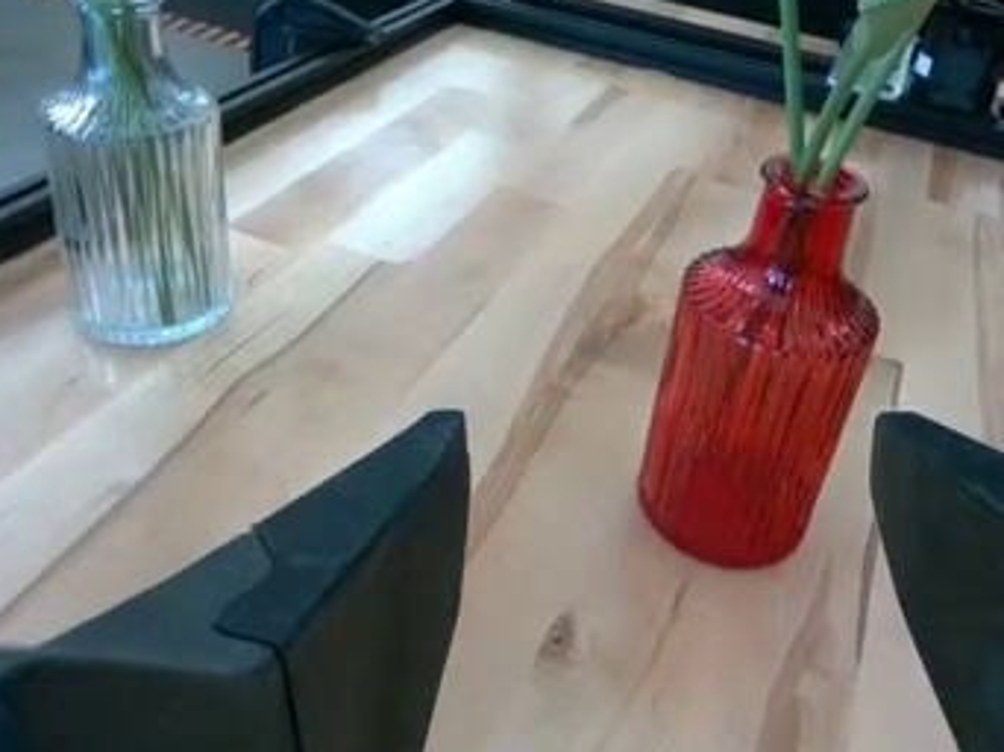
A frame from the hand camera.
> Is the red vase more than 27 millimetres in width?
yes
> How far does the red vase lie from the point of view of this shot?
262 millimetres or so.
